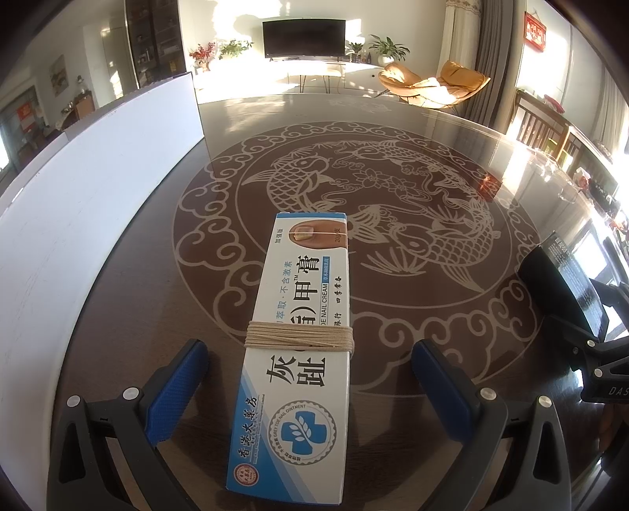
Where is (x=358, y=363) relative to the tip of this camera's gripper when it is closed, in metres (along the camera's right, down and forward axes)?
(0.024, 0.008, -0.024)

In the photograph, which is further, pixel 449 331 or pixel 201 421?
pixel 449 331

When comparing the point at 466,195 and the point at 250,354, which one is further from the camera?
the point at 466,195

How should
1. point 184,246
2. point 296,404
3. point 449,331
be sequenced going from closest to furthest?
point 296,404 → point 449,331 → point 184,246

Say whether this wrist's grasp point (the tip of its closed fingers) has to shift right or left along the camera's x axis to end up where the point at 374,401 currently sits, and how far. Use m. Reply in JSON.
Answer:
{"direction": "right", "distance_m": 0.030}

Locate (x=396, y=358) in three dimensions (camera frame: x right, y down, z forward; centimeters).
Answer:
(4.3, 4.2, 10.7)

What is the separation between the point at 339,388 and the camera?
7.5cm

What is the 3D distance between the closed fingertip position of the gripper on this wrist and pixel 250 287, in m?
0.04

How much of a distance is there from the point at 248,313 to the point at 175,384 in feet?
0.19

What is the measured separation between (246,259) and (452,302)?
0.13 m

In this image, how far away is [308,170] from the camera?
0.20 metres

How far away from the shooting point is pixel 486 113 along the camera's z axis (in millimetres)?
1513

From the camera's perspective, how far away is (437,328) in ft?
0.38

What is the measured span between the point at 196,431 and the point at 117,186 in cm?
19.8

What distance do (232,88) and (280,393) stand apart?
309.1 cm

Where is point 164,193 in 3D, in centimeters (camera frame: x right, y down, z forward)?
(-14.1, -7.7, 19.8)

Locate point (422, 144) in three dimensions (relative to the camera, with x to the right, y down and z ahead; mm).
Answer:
(144, -162, 250)

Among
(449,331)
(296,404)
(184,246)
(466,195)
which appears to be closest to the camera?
(296,404)

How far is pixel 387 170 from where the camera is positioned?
8.04 inches

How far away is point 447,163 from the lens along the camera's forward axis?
225 millimetres

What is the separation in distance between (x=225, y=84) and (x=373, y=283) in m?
3.07

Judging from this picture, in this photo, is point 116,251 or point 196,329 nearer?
point 196,329

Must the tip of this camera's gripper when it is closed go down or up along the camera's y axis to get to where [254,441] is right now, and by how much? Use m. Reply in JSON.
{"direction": "down", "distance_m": 0.021}

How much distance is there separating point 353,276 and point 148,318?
0.13m

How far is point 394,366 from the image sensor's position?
105mm

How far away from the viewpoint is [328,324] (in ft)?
0.29

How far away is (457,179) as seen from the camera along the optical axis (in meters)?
0.20
